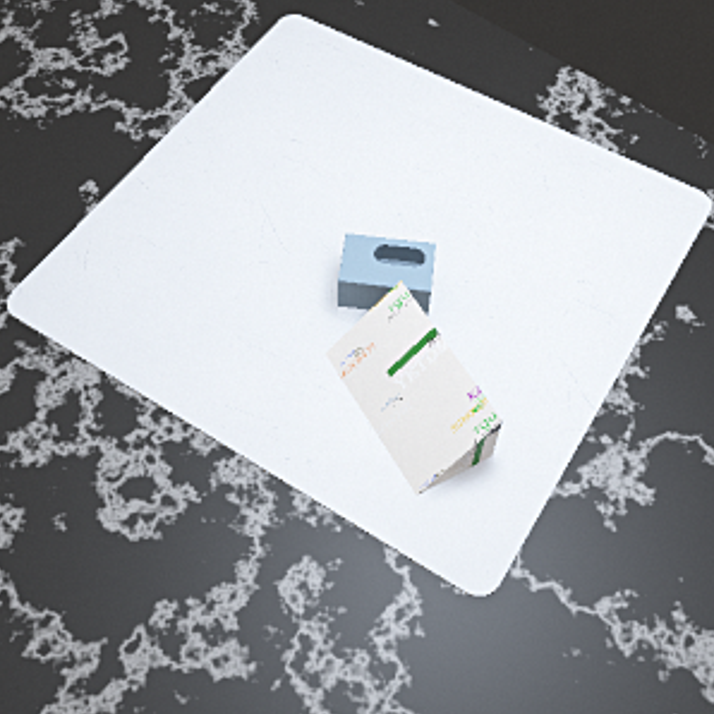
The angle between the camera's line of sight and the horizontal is 59°.
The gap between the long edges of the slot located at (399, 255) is 0.02 m.
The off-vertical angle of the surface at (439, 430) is 50°.
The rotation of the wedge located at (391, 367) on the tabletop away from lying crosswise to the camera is 60°.
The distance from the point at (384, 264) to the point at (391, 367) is 0.09 m.
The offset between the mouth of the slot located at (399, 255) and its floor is 0.02 m.
